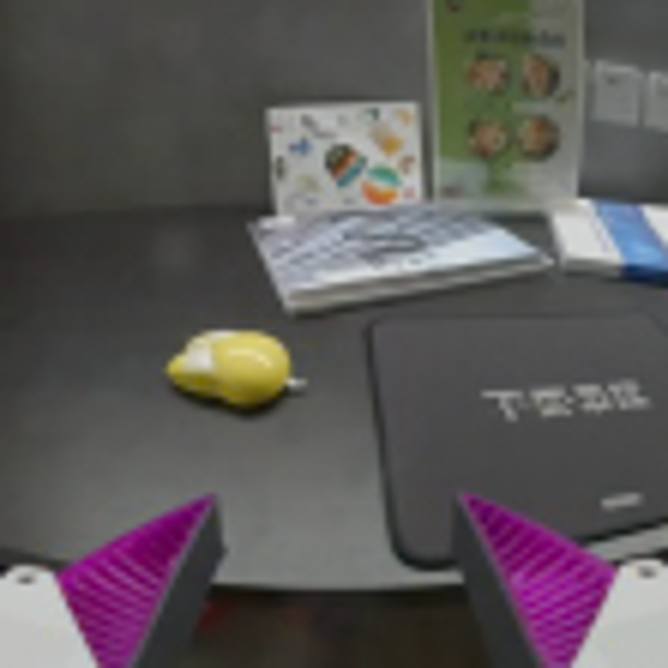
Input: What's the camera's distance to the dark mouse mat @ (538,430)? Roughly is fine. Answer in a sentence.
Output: Along the camera's viewing axis, the dark mouse mat @ (538,430) is 34cm out.
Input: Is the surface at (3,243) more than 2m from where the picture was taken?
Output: No
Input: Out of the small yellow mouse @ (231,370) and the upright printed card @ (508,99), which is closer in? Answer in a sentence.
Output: For the small yellow mouse @ (231,370) versus the upright printed card @ (508,99), closer to the camera is the small yellow mouse.
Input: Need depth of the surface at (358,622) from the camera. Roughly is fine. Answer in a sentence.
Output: The range from the camera to the surface at (358,622) is 116cm.
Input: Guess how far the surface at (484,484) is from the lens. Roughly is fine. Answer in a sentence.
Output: The estimated depth of the surface at (484,484) from the camera is 31cm.
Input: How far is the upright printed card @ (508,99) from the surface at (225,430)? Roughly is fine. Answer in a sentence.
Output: From the upright printed card @ (508,99) to the surface at (225,430) it is 54cm.
